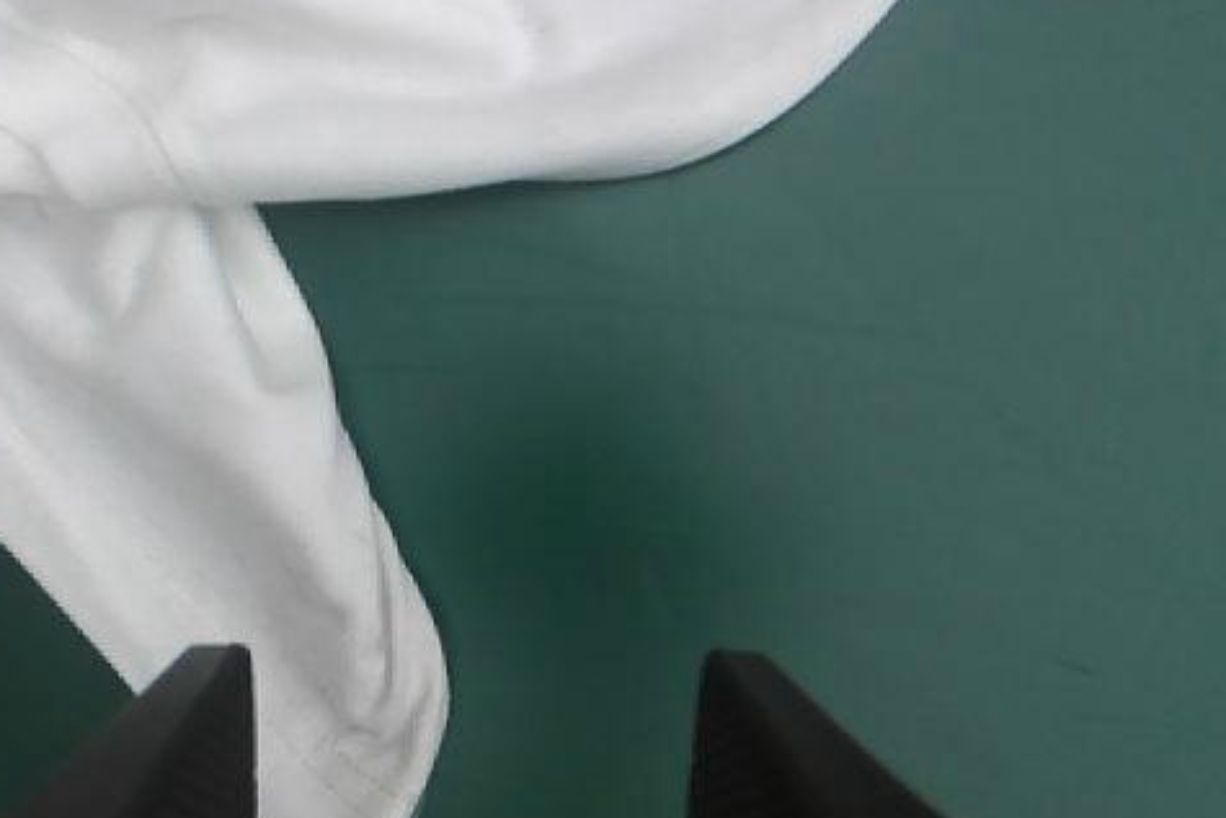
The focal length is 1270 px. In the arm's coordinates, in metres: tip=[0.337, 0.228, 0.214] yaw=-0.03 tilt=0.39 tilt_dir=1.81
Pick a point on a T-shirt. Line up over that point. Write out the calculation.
T-shirt: pixel (285, 27)
Spot straight below the gripper: (533, 574)
Error right in the picture ≈ -0.050 m
Error up in the picture ≈ 0.106 m
Picture right, in the arm's axes = (cos(yaw), sin(yaw)) = (cos(-0.03), sin(-0.03)) = (1.000, -0.030)
Picture up, in the arm's axes = (-sin(yaw), cos(yaw)) = (0.030, 1.000)
Move = error right · picture right + error up · picture up = -0.050 · (1.000, -0.030) + 0.106 · (0.030, 1.000) = (-0.047, 0.107) m
New position = tip + move = (0.337, 0.228) + (-0.047, 0.107) = (0.290, 0.335) m
Length of the move = √((-0.047)² + 0.107²) = 0.117 m
Lined up before moving (within 0.02 m)? 0.117 ≥ 0.02, so no
